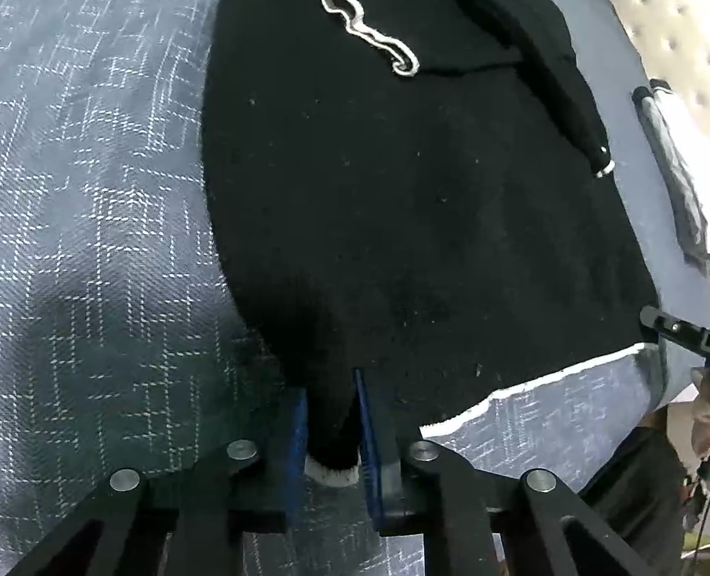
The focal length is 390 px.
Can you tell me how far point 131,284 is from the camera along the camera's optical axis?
9.4 cm

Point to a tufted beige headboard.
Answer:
(704, 54)

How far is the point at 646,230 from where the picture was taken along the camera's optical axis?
1.359 feet

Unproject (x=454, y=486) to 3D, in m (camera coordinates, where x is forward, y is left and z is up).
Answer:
(0.068, -0.020, -0.040)

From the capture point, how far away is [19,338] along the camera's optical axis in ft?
0.241

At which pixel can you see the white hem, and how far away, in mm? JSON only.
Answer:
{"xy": [330, 473], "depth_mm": 115}

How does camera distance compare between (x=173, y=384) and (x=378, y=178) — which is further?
(x=378, y=178)

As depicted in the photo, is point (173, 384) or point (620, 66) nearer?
point (173, 384)

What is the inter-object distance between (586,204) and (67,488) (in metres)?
0.356

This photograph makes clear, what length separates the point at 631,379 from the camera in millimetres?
279

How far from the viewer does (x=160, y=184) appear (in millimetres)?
103

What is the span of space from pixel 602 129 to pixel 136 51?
1.411 feet

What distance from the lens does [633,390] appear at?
0.280 metres

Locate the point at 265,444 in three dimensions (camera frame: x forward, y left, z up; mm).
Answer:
(80, 20, -35)

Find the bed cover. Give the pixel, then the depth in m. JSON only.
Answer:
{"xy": [14, 221], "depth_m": 0.075}

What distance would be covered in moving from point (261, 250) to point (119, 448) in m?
0.076

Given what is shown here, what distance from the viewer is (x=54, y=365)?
7.7 cm

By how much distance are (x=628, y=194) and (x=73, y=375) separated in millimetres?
545

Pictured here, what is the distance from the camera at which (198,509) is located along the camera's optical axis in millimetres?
58

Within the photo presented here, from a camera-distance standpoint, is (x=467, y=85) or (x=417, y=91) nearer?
(x=417, y=91)

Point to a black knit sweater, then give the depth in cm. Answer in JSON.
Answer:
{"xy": [391, 197], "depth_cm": 15.4}
